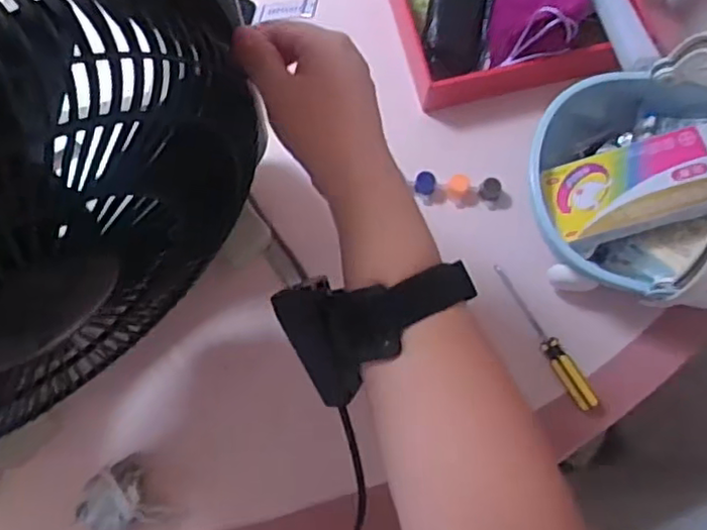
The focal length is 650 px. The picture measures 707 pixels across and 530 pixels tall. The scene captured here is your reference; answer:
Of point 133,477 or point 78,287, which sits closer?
point 78,287

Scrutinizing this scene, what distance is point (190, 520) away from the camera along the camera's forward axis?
1.771 ft

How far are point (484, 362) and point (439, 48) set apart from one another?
0.38m

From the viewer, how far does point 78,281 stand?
1.159 ft

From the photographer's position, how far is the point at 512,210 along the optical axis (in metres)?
0.58

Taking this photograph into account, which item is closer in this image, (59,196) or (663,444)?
(59,196)

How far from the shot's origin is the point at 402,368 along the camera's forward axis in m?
0.31

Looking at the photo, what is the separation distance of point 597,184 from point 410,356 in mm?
294

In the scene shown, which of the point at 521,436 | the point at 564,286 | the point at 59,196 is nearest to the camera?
the point at 521,436

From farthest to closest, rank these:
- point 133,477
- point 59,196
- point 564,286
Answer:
point 564,286, point 133,477, point 59,196

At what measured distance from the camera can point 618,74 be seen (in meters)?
0.55

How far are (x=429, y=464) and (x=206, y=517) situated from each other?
0.31m

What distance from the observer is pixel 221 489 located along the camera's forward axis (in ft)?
1.82

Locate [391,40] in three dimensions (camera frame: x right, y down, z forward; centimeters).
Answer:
(3.6, -21.5, 61.8)

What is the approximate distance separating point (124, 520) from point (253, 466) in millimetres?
115

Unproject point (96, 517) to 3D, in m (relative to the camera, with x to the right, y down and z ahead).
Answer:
(-0.195, 0.192, 0.492)

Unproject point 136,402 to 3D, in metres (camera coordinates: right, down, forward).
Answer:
(-0.186, 0.117, 0.554)

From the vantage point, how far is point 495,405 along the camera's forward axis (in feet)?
0.98

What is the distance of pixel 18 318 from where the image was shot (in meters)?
0.33

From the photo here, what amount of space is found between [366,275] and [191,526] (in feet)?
1.10

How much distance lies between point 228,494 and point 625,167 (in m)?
0.42

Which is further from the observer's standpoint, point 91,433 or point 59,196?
point 91,433

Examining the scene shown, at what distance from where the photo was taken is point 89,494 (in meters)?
0.50
